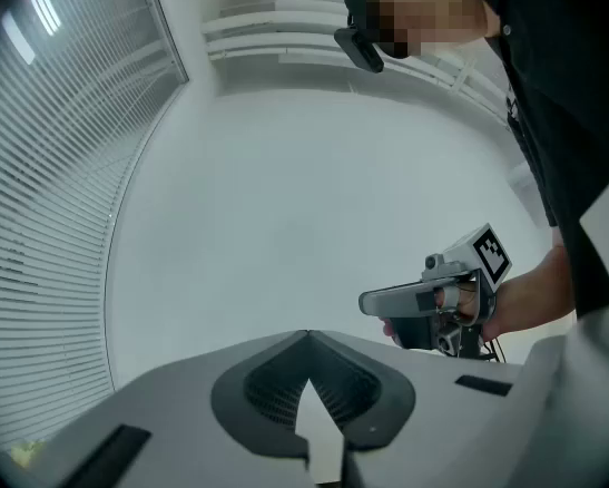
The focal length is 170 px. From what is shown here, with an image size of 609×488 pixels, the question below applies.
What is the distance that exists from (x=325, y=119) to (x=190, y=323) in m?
1.365

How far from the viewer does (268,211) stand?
0.805 metres

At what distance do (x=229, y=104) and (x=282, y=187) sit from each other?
2.745 feet

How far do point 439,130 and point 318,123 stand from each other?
1003mm

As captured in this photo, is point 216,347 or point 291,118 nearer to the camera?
point 216,347

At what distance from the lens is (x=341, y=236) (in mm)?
782

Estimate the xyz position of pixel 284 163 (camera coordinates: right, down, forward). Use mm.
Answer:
(-109, -432, 849)

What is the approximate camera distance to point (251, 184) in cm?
83.3

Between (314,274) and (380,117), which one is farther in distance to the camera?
(380,117)

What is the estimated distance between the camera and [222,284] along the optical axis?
73.3 cm

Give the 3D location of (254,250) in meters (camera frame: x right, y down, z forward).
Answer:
(-0.234, 0.028, 0.769)

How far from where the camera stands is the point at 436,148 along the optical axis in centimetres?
92.3

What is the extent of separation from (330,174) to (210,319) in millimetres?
928

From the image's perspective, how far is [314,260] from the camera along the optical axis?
2.495 ft

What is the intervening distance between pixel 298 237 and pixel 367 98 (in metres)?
1.195

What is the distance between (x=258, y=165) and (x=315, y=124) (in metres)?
0.440

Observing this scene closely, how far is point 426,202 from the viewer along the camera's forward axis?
0.836 meters

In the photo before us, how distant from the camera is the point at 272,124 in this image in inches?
35.45

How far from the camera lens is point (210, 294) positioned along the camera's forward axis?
720mm

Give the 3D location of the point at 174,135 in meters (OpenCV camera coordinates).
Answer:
(-0.741, -0.615, 0.725)
